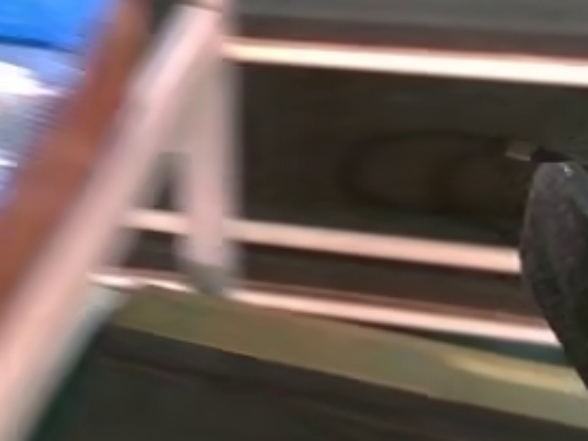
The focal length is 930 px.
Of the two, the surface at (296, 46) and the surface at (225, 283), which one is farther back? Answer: the surface at (296, 46)
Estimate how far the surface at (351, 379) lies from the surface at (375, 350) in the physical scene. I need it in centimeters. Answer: approximately 2.8 centimeters
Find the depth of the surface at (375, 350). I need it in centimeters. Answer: approximately 58.4 centimeters
